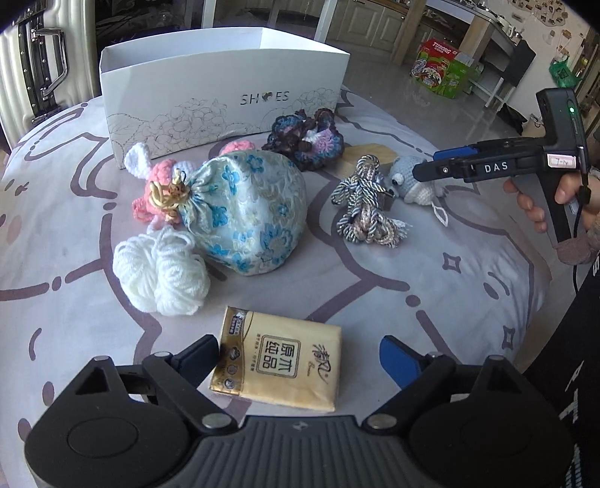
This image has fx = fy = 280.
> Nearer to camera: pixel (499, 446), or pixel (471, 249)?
Pixel (499, 446).
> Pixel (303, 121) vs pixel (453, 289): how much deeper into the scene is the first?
1.4 inches.
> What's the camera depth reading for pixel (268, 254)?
7.8 inches.
